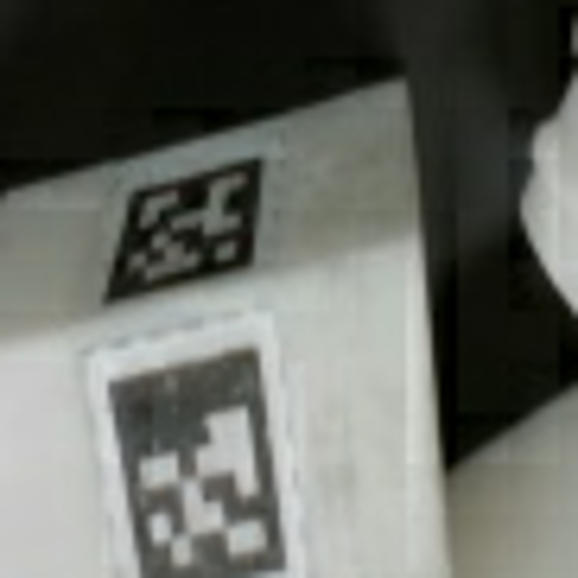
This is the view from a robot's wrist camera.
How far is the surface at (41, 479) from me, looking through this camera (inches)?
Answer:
It's roughly 5.1 inches from the lens.
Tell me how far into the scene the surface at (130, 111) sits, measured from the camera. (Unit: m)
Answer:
Depth: 0.148 metres.
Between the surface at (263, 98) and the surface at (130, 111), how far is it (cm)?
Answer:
Around 2.0 centimetres, point to point.
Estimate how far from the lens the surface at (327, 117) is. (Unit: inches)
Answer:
5.6 inches.
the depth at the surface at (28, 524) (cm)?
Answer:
Maybe 13.2 centimetres.
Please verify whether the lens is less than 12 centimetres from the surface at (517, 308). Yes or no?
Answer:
no
